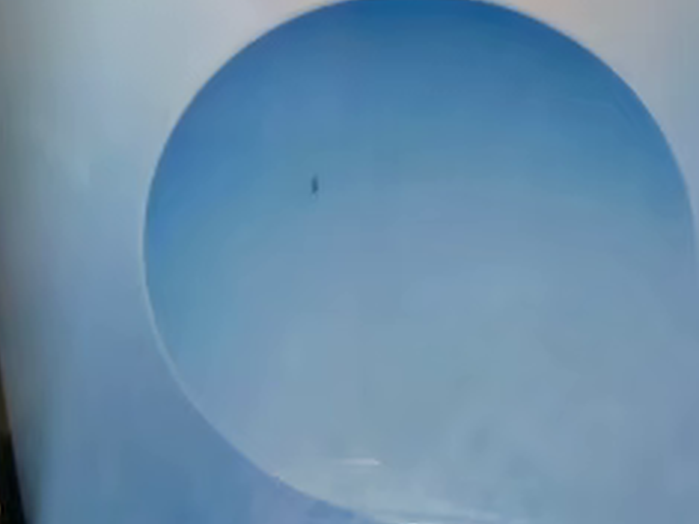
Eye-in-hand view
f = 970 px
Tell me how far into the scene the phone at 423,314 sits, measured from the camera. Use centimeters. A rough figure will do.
8 cm
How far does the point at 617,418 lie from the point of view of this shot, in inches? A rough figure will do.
3 in
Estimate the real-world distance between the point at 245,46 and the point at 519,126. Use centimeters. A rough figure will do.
2 cm
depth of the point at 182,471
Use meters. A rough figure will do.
0.08 m
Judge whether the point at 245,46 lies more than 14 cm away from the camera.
no
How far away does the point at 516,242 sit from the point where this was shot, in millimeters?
74 mm
